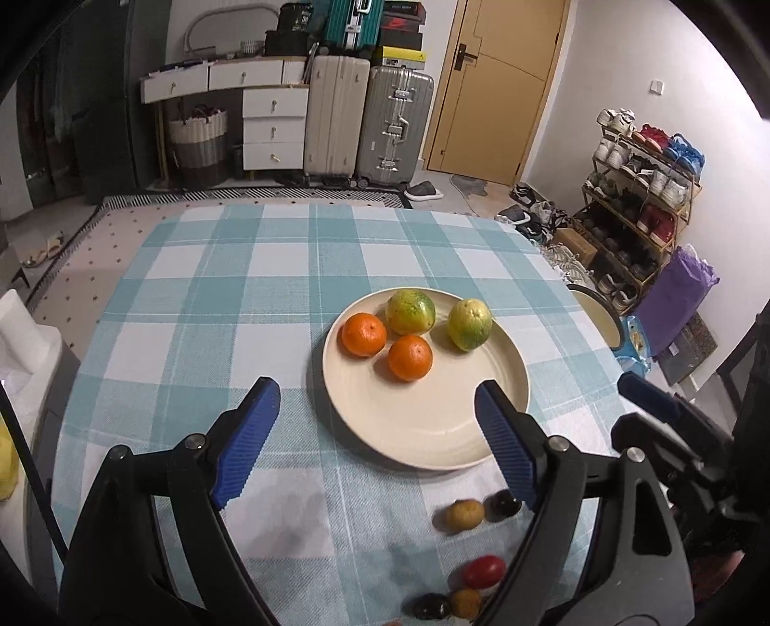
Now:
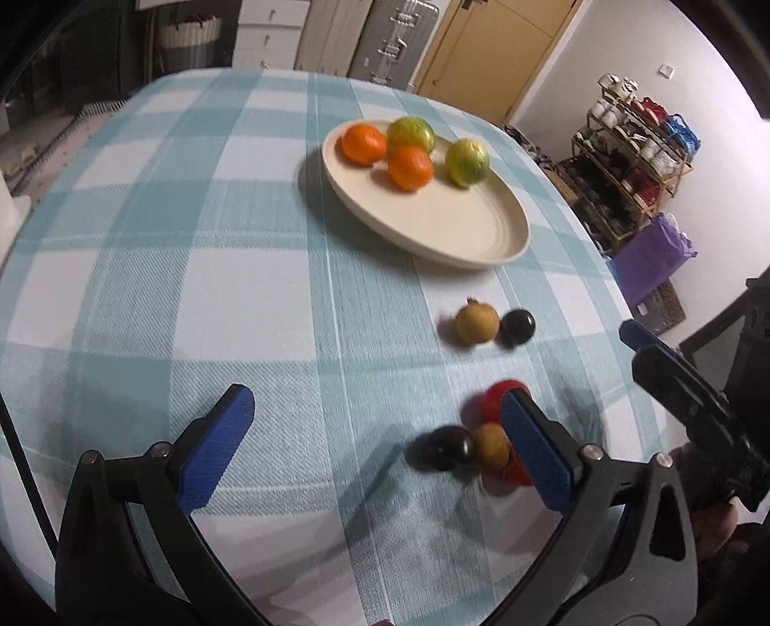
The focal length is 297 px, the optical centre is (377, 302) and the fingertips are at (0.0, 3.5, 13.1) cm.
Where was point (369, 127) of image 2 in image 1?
[368, 317]
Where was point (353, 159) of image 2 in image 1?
[355, 353]
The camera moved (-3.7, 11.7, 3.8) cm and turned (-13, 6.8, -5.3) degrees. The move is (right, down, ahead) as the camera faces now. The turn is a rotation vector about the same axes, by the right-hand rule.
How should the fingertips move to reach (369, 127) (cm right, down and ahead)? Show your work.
In image 1: (368, 317)
Lens distortion: too large to triangulate
Depth ≈ 25.6 cm
Right of the camera ≈ -0.8 cm
Down from the camera ≈ -17.2 cm
Offset = (right, down, depth) - fingertips = (-0.8, -17.2, 25.6) - (0.0, 3.5, 13.1) = (-0.8, -20.7, 12.5) cm
Is that point where the fingertips would close? no
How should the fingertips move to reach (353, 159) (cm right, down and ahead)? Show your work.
In image 1: (355, 353)
Lens distortion: too large to triangulate
Depth ≈ 26.2 cm
Right of the camera ≈ -2.3 cm
Down from the camera ≈ -13.8 cm
Offset = (right, down, depth) - fingertips = (-2.3, -13.8, 26.2) - (0.0, 3.5, 13.1) = (-2.3, -17.3, 13.1) cm
Is that point where the fingertips would close? no
